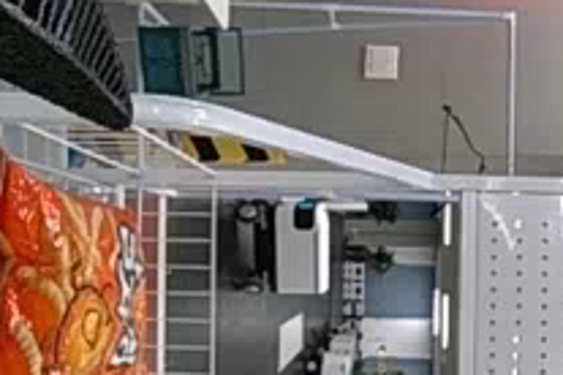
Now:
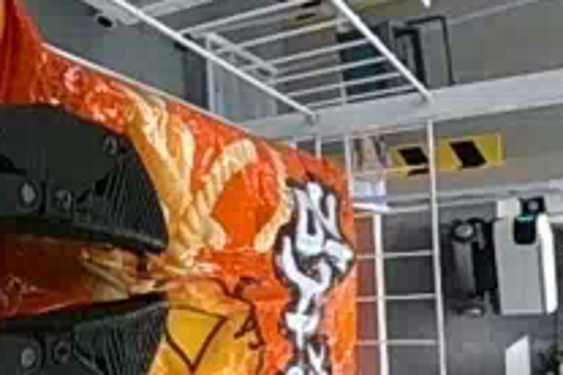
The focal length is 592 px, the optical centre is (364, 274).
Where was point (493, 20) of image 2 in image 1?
[285, 33]
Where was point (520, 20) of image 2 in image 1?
[309, 39]
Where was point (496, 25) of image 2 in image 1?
[287, 39]
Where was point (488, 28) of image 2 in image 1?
[280, 40]
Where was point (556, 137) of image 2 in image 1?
hidden
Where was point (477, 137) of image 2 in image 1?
hidden
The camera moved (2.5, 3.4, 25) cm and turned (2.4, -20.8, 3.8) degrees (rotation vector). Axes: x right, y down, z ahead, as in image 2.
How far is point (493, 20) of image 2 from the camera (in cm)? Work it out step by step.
In image 1: (285, 33)
Lens distortion: small
With the camera's turn undone = (285, 33) rotated by (-2.4, 20.8, -3.8) degrees = (487, 57)
Parallax in y = 57 - 20 = 37 px
Pixels from centre = 57 - 274 = -217 px
Depth = (focal length * move down - pixels from centre * move ahead) / parallax = (592 * 3.4 - (-217) * 25) / 37 = (2012.8 - (-5425)) / 37 = 7437.8 / 37 = 201.0 cm
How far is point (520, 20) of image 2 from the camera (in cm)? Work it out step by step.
In image 1: (309, 39)
Lens distortion: small
With the camera's turn undone = (309, 39) rotated by (-2.4, 20.8, -3.8) degrees = (512, 58)
Parallax in y = 58 - 20 = 38 px
Pixels from centre = 58 - 274 = -216 px
Depth = (focal length * move down - pixels from centre * move ahead) / parallax = (592 * 3.4 - (-216) * 25) / 38 = (2012.8 - (-5400)) / 38 = 7412.8 / 38 = 195.1 cm
